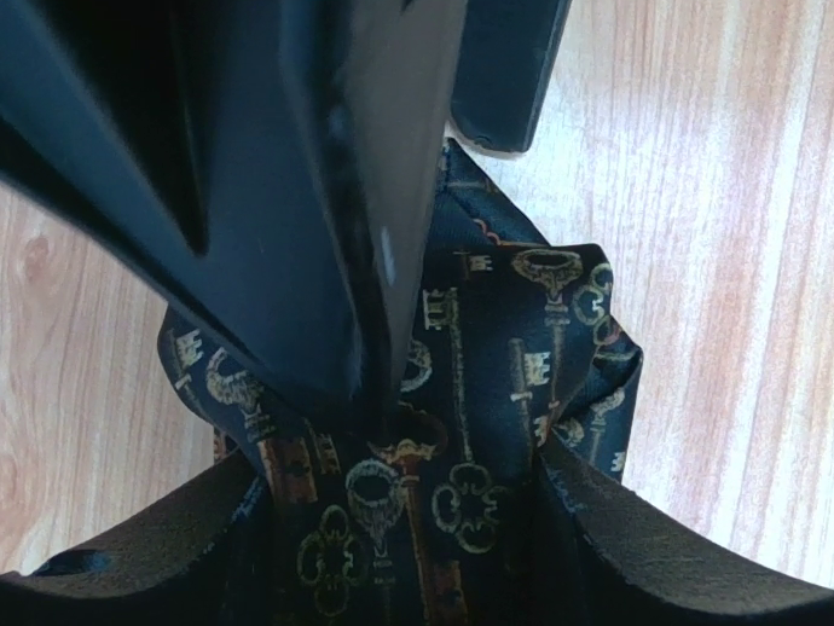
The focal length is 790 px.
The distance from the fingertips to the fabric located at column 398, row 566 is 4.7 centimeters.
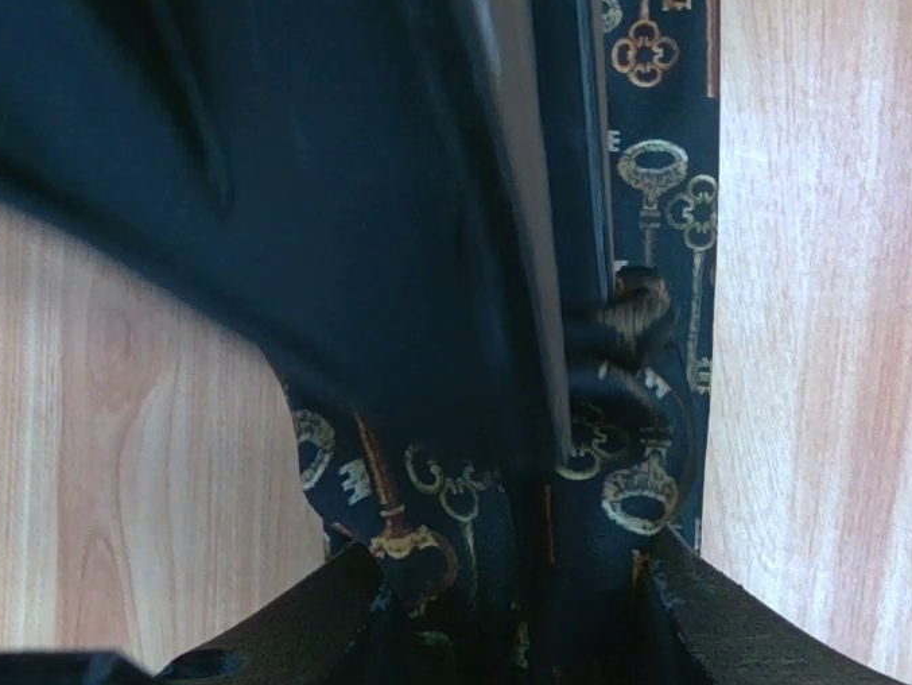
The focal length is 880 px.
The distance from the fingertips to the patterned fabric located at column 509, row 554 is 4.0 centimeters.
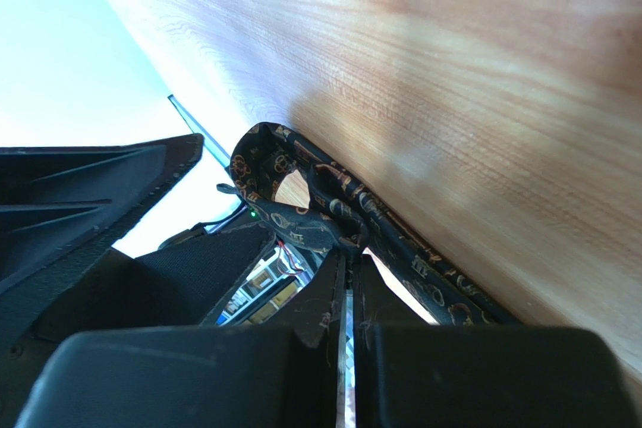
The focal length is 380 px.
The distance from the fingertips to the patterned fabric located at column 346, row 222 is 1.4 centimeters.
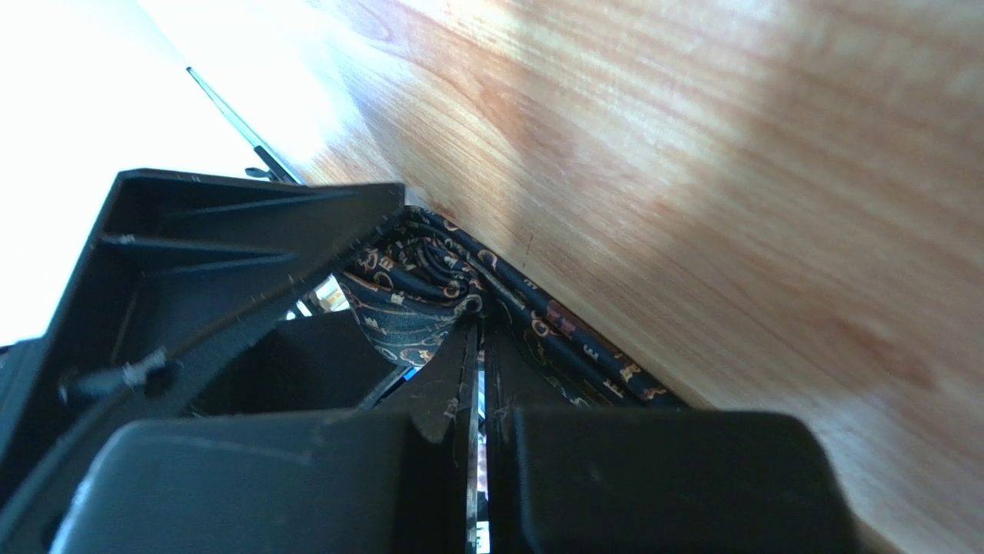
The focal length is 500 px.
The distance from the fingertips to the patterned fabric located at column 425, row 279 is 2.4 centimeters.
